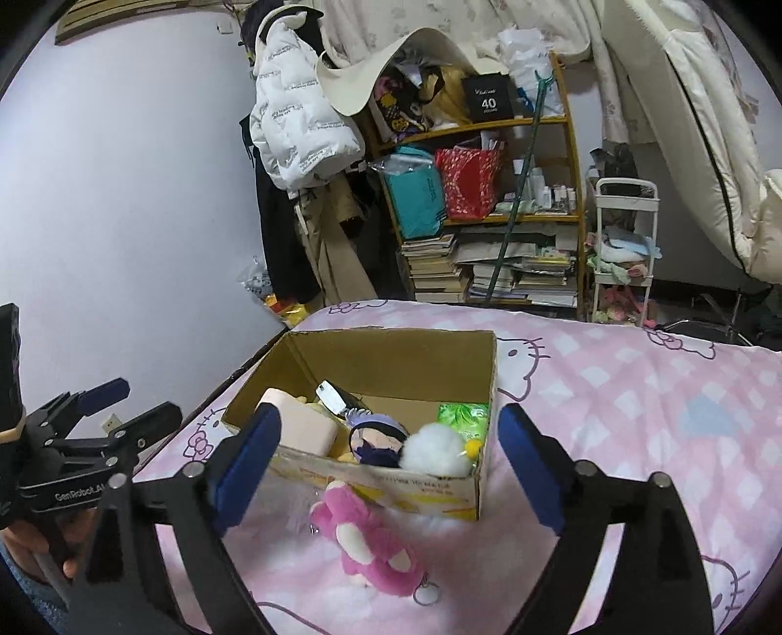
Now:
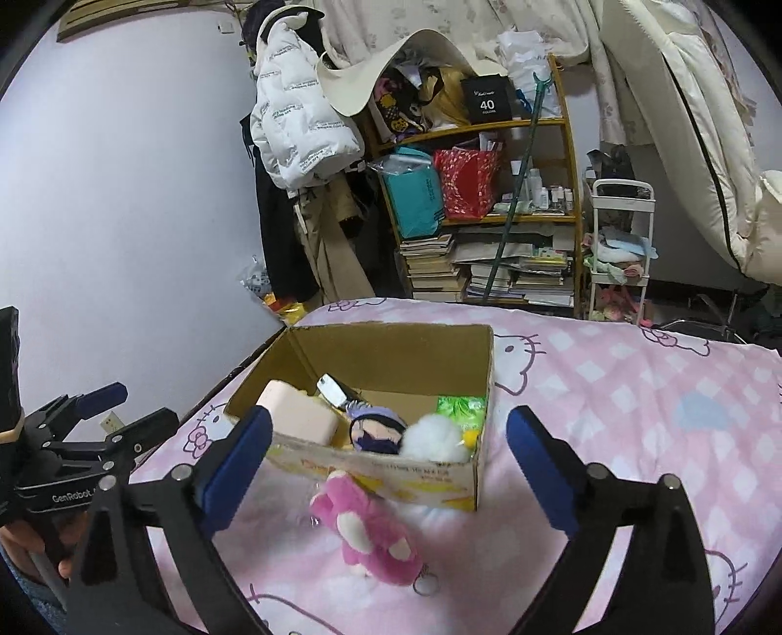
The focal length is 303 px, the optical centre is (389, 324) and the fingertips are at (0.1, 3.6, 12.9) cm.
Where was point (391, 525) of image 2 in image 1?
[391, 535]
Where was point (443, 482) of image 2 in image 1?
[444, 495]
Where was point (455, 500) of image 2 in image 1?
[457, 510]
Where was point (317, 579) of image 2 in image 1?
[317, 588]
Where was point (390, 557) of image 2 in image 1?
[390, 568]
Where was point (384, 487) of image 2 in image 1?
[384, 496]
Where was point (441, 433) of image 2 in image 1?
[442, 442]
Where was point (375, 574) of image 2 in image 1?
[375, 584]
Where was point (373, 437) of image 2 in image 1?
[372, 446]
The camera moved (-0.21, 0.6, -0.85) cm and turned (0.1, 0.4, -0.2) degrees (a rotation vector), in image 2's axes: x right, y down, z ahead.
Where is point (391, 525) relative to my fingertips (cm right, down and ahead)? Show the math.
In image 1: (391, 535)
Lens distortion: too large to triangulate
Depth by eye ~ 19.6 cm
Right of the camera ~ 0.2 cm
Down from the camera ~ 15.5 cm
From the fingertips = (right, down, depth) - fingertips = (0.2, 15.5, 19.6) - (0.1, 3.6, 12.9) = (0.1, 11.9, 6.7) cm
Between the fingers? no
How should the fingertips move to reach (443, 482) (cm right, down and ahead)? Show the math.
In image 1: (444, 495)
Lens distortion: too large to triangulate
Depth by eye ~ 19.6 cm
Right of the camera ~ 3.9 cm
Down from the camera ~ 11.5 cm
From the fingertips = (right, down, depth) - fingertips = (3.9, 11.5, 19.6) - (0.1, 3.6, 12.9) = (3.8, 7.9, 6.7) cm
Between the fingers? no
